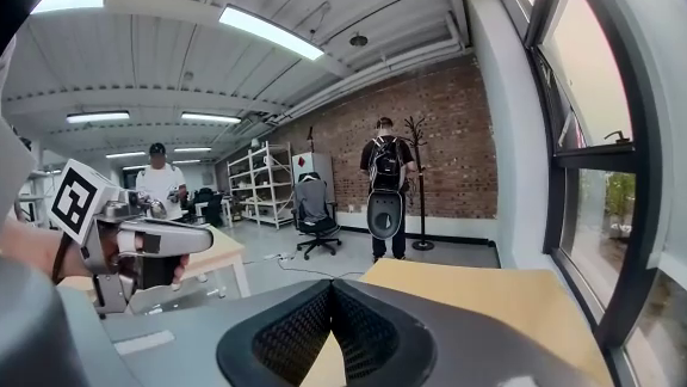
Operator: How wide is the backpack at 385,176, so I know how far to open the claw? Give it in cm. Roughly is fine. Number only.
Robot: 30
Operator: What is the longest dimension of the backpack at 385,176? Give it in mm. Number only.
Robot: 484
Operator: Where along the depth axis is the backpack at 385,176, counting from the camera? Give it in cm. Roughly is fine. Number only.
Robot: 170
